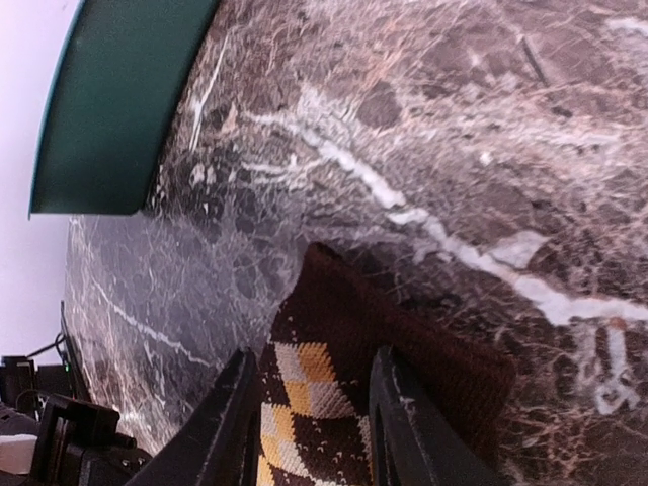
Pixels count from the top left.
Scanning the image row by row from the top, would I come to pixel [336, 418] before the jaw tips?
No.

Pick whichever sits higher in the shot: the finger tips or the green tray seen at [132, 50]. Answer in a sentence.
In the shot, the green tray seen at [132, 50] appears higher than the finger tips.

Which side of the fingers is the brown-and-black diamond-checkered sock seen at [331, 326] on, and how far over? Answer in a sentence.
That's 0.4 cm to the right.

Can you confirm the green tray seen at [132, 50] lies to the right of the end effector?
no

